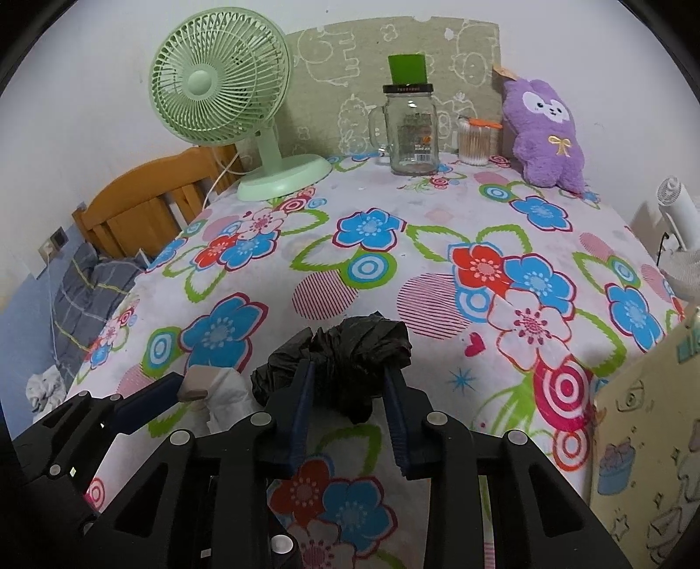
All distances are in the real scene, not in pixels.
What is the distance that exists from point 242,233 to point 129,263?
0.708 meters

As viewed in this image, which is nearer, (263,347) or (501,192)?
(263,347)

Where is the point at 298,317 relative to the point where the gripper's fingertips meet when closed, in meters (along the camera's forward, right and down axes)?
(0.074, -0.039, -0.024)

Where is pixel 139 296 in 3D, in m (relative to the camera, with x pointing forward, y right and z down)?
(0.269, -0.265, -0.004)

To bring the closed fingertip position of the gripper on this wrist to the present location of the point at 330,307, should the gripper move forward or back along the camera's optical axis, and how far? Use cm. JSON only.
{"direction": "forward", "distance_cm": 7.5}

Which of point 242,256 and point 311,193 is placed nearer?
point 242,256

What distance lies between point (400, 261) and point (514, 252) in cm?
11.0

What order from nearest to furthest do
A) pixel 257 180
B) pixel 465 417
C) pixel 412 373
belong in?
pixel 465 417, pixel 412 373, pixel 257 180

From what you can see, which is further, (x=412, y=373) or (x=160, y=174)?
(x=160, y=174)

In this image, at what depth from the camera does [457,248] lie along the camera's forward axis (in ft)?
0.748

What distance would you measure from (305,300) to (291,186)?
0.811ft

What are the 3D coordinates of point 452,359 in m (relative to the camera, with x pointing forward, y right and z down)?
(0.156, 0.065, 0.037)

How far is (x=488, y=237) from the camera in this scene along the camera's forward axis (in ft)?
0.771

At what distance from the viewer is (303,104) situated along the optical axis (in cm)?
41.8

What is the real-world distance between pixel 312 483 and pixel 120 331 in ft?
0.914

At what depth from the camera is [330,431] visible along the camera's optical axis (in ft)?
0.455

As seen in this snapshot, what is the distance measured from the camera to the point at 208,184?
566 mm

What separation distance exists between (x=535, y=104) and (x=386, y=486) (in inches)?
19.88

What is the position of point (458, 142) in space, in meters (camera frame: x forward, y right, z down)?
(0.376, 0.190, -0.270)

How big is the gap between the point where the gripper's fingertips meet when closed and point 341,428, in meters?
0.037

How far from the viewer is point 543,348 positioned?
14.5 cm

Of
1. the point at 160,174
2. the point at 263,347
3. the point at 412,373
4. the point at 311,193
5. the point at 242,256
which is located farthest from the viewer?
the point at 160,174

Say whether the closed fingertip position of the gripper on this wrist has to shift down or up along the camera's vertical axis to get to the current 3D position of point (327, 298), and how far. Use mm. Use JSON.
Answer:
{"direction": "up", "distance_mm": 38}

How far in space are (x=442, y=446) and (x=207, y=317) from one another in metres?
0.219

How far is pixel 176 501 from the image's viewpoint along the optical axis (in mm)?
41

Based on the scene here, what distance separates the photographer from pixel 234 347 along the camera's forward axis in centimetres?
19.2

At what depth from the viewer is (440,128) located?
1.342 feet
